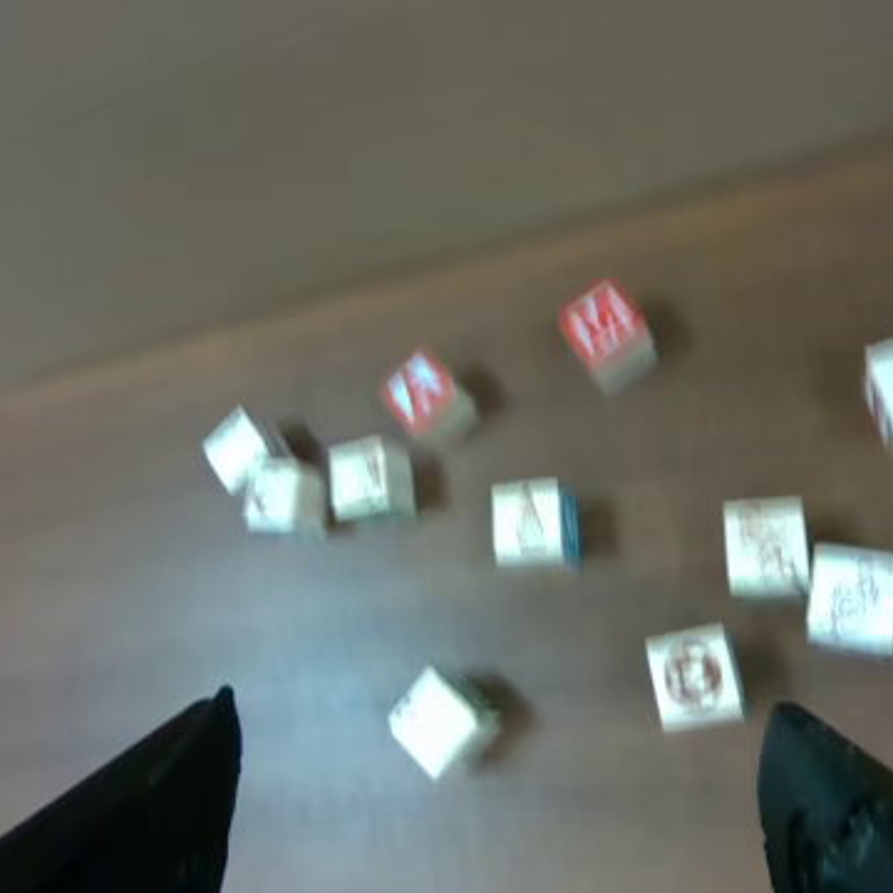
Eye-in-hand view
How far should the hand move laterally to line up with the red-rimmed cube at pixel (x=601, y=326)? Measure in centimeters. right 4.4
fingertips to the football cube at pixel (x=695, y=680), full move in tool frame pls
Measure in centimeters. right 7.3, down 13.6, forward 16.7
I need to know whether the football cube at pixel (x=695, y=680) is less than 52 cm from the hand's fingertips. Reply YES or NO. YES
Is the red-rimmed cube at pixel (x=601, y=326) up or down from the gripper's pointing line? down
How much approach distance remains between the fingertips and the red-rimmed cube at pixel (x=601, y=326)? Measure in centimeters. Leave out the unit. 27.8
